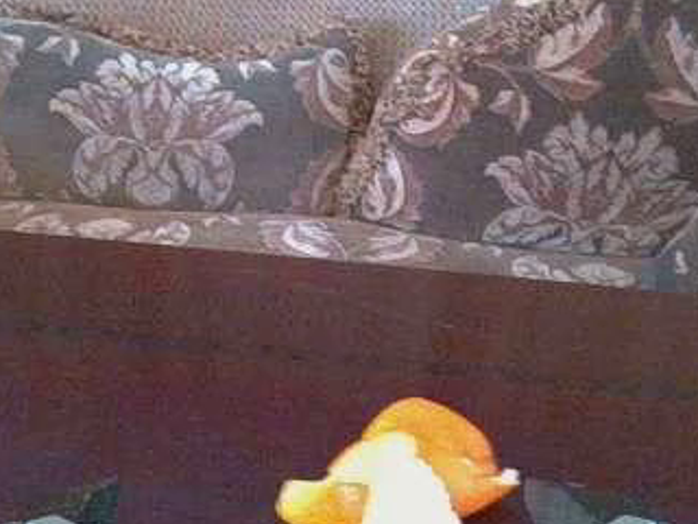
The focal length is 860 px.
> Tell me how far into the scene point [413, 367] sits, measured from the camera.
~1 foot
> Say the depth of point [16, 20].
~4 feet
> Am I right that point [16, 73] is closer to the camera than the orange scrap at [402, 463], or not?
No
> What's the range from the camera to point [603, 29]?
~4 feet
> Estimate the real-world distance between point [520, 86] and the orange scrap at [402, 463].
~4 feet
> Estimate the camera's range to point [520, 86].
~4 feet
> Estimate how far point [635, 193] lies from point [16, 20] in the physical scene.
~3 feet
> Find the depth of point [635, 193].
~4 feet
